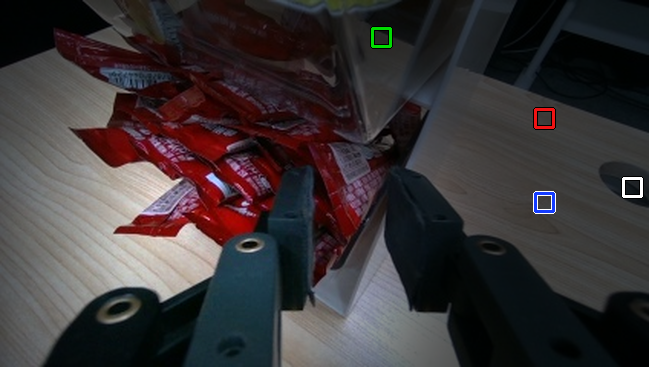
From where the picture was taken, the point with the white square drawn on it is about 28 cm away.
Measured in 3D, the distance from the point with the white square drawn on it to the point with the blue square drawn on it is 10 cm.
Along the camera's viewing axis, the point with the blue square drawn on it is 25 cm out.
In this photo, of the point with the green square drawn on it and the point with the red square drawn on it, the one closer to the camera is the point with the green square drawn on it.
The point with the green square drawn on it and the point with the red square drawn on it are 32 cm apart.
